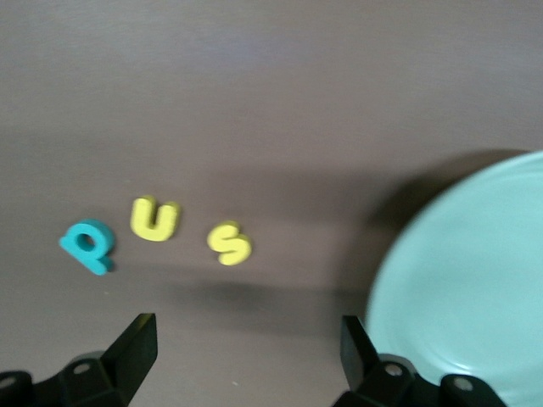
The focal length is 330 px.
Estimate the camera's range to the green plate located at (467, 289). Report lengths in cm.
Maybe 20.3 centimeters.
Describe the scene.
Three small letter-shaped pieces, one blue and two yellow, lie on a plain greyish surface. A pale turquoise round dish is partly visible on the right, casting a shadow. Two black gripper jaws reach in from the bottom edge.
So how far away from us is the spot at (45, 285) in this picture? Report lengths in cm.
It's 20.7 centimeters away.
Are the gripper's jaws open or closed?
The gripper's jaws are open, with a wide gap between them.
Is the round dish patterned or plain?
The visible part of the dish is plain, with no printed pattern.
